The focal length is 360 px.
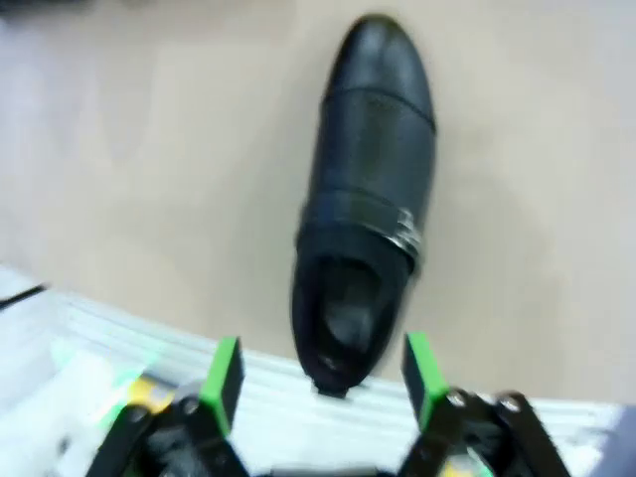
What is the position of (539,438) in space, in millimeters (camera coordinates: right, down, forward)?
(59, 52, 74)

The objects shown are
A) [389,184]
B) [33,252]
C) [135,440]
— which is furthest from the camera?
[33,252]

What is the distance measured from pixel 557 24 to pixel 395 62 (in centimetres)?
16.3

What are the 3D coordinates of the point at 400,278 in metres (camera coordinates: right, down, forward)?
(0.049, 0.019, 0.211)

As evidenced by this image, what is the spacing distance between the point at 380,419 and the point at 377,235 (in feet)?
1.312

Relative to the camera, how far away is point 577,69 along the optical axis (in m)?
0.217

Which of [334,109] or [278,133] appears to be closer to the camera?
[334,109]

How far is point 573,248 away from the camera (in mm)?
256

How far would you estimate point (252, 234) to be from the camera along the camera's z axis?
0.305 m

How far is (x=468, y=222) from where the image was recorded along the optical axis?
27.0 centimetres

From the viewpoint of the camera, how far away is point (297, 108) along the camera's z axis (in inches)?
10.65

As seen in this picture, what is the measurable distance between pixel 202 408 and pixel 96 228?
12.77 inches

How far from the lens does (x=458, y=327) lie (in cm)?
29.3

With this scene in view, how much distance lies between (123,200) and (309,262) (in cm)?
23.0

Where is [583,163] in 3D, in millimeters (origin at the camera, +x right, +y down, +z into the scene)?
(221, -69, 237)

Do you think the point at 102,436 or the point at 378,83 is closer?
the point at 378,83

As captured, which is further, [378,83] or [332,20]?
[332,20]

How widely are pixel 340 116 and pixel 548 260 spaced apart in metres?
0.210

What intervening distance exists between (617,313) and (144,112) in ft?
1.618

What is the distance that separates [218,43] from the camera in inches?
10.48

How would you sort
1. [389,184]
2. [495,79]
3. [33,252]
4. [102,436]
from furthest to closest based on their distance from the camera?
1. [102,436]
2. [33,252]
3. [495,79]
4. [389,184]

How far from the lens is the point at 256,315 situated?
325 millimetres

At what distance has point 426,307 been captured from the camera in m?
0.294
